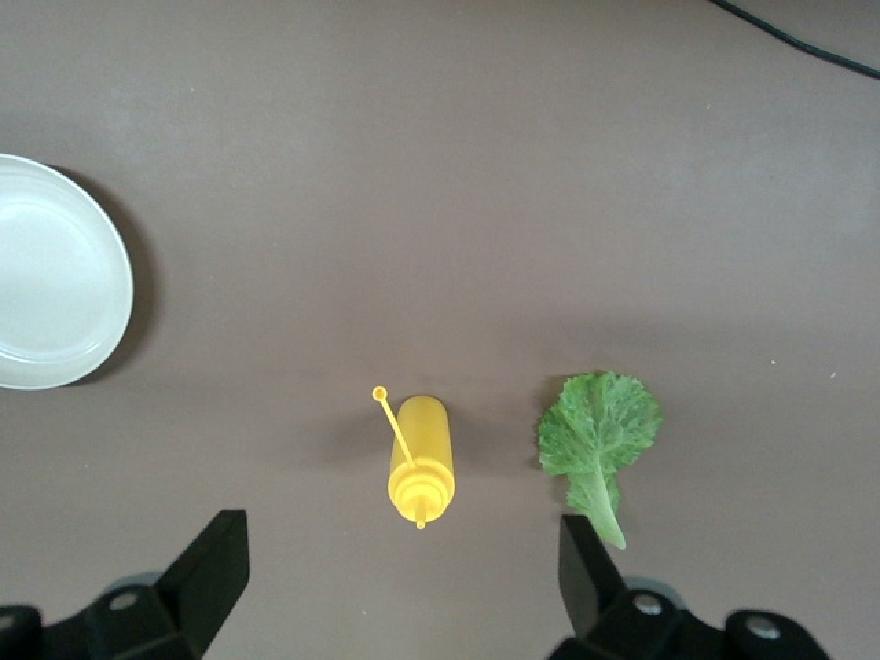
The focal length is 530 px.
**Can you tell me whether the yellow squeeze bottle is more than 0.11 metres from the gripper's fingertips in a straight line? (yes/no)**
yes

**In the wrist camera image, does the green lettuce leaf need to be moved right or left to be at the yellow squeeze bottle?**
left

